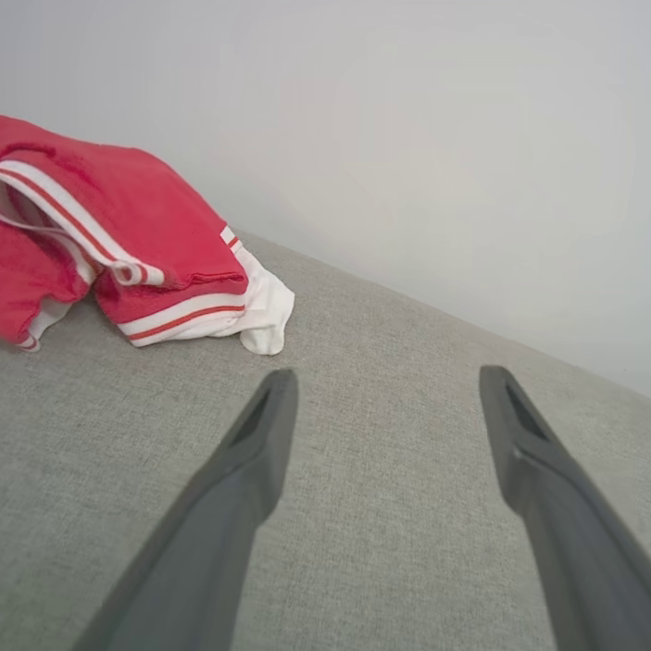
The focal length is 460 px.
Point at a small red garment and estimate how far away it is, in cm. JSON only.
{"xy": [13, 212], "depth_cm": 21.8}
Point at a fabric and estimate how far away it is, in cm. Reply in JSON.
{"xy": [1, 464], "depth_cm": 18.4}
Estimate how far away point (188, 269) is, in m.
0.257
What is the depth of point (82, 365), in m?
0.235
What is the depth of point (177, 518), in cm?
6.3
